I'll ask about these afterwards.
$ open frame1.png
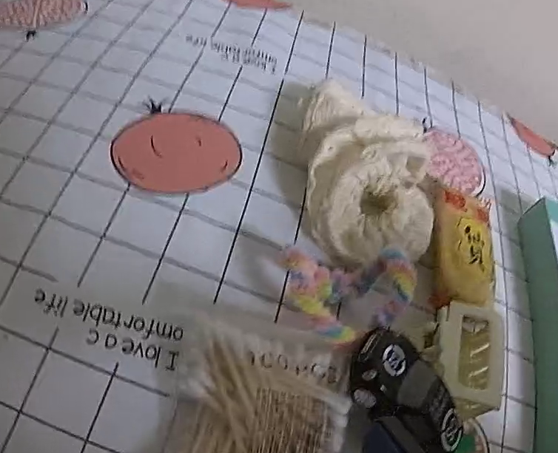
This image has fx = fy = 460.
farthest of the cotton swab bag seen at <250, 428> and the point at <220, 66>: The point at <220, 66>.
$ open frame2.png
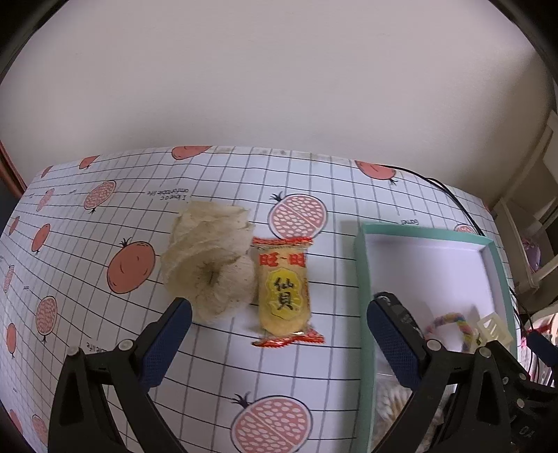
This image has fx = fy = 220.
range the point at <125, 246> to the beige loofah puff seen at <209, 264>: 0.128 m.
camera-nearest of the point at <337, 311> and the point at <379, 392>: The point at <379, 392>.
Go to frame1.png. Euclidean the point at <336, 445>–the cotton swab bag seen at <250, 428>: 0.033 m.
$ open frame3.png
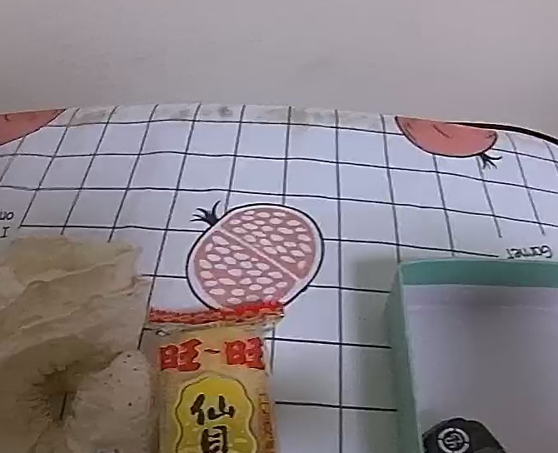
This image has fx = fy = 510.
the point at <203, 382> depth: 0.173 m.
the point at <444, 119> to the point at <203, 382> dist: 0.276 m.
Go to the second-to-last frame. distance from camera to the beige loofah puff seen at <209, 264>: 0.175 m.
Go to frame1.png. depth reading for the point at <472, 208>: 0.254 m.
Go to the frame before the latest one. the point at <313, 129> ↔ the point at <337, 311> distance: 0.268 m.
